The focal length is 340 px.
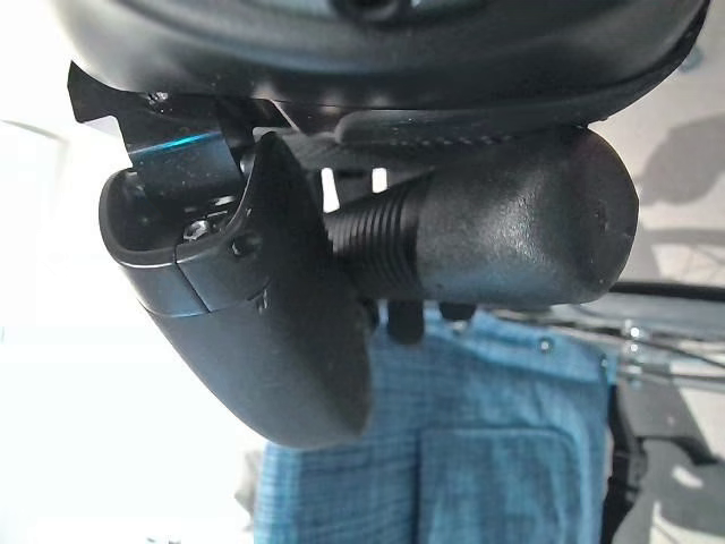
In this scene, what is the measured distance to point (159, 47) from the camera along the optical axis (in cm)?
4.4

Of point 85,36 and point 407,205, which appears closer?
point 85,36

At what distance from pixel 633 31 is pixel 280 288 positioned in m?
0.067

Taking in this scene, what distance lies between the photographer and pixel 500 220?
0.222 feet

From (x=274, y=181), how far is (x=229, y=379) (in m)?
0.041

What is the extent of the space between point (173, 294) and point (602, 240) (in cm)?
8.0

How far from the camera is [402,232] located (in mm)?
82

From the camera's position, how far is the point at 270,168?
0.201 ft

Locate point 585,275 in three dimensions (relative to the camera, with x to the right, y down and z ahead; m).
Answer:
(0.043, -0.001, 0.067)

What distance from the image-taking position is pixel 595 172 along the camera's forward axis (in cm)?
6.7

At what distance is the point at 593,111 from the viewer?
61 mm

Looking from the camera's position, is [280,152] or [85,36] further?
[280,152]

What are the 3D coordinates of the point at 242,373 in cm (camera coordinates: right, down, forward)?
(-2.4, 1.8, 7.0)

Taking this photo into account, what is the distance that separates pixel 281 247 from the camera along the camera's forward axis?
6.4cm

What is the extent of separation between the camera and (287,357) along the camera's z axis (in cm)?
7.1

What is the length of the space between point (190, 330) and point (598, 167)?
3.32 inches

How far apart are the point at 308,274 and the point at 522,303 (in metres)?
0.048

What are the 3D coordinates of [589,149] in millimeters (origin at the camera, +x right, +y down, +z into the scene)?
(44, -26, 67)

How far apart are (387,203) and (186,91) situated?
0.160 ft

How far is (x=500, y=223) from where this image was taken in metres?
0.068

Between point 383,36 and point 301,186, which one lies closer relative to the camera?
point 383,36
